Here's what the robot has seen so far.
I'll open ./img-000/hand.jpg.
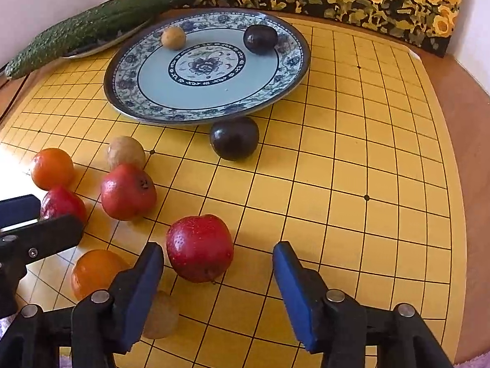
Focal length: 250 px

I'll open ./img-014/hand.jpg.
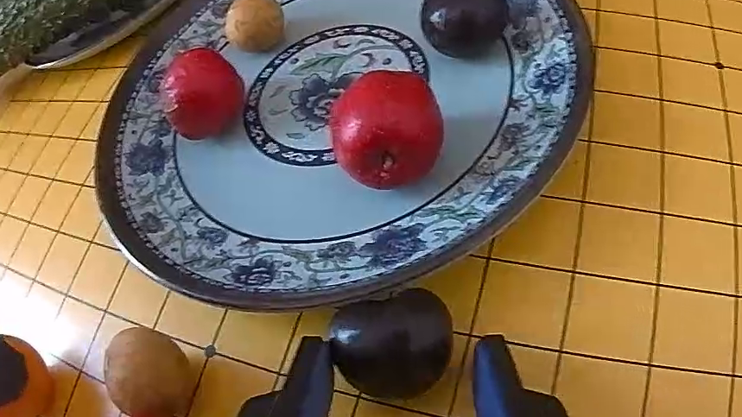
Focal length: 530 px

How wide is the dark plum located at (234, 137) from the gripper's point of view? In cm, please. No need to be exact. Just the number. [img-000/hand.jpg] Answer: 3
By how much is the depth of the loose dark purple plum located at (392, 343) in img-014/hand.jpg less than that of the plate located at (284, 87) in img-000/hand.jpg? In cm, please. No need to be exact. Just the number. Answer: 5
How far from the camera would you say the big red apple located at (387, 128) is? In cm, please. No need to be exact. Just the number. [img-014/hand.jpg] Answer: 13
